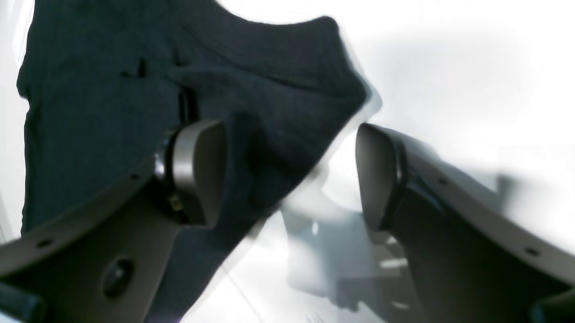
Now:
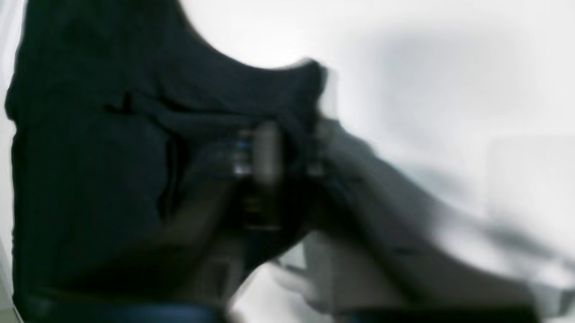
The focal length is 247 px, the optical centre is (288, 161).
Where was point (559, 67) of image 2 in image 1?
[546, 26]
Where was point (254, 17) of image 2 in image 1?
out of view
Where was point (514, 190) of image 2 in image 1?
[506, 137]
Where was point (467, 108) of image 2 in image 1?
[466, 66]
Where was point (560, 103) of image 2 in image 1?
[547, 58]
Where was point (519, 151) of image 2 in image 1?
[512, 102]
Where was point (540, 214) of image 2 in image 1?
[529, 156]
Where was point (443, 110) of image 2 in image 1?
[445, 69]
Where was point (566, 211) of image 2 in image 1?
[551, 152]
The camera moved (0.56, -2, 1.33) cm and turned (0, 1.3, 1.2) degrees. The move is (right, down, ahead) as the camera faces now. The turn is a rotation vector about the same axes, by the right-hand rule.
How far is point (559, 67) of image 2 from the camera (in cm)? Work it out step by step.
Same point in image 1: (546, 26)
Lens distortion: too large to triangulate
Depth by eye ~ 7.1 cm
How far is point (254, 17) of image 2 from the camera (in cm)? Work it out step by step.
Same point in image 1: out of view, so can't triangulate
Depth by eye ~ 11.8 cm
